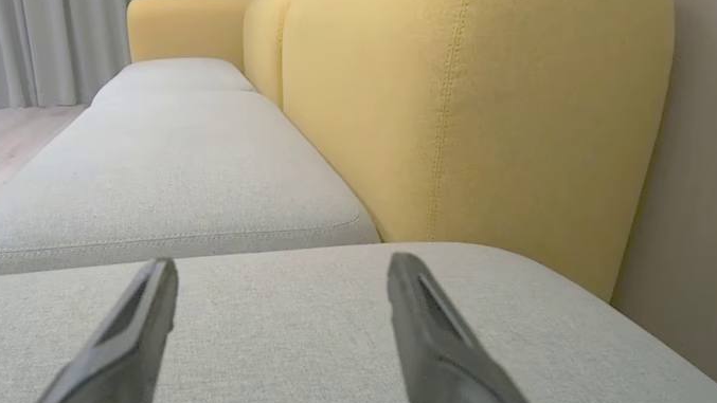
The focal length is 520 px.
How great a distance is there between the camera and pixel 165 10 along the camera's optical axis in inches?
102.65

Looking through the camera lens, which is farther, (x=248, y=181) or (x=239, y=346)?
(x=248, y=181)

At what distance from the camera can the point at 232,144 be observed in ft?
2.93

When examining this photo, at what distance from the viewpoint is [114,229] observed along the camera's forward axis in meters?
0.59

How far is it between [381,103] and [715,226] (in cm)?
41.4

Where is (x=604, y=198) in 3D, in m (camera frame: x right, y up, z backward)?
(0.296, 0.002, -0.690)

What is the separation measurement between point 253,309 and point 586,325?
0.803ft

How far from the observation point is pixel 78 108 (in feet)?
10.58

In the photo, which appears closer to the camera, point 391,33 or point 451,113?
point 451,113

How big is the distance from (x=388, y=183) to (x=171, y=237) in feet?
0.97

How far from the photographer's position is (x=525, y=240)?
67.9 centimetres

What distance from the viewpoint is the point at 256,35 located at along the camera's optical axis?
2124 mm

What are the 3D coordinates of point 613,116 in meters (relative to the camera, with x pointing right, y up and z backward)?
(0.288, 0.096, -0.651)

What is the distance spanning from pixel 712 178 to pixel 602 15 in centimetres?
22.4

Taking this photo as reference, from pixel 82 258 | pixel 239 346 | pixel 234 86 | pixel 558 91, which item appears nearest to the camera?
pixel 239 346

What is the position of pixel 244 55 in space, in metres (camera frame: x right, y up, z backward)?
(-0.562, 0.717, -2.543)

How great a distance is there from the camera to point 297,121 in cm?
137.4

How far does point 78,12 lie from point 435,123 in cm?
337.2

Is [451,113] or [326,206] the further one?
[326,206]

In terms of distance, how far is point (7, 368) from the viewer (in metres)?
0.28

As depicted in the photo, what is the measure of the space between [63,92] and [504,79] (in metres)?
3.48

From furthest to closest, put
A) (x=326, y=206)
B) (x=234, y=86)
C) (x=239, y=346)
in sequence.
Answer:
1. (x=234, y=86)
2. (x=326, y=206)
3. (x=239, y=346)

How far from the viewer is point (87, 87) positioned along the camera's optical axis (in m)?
3.33
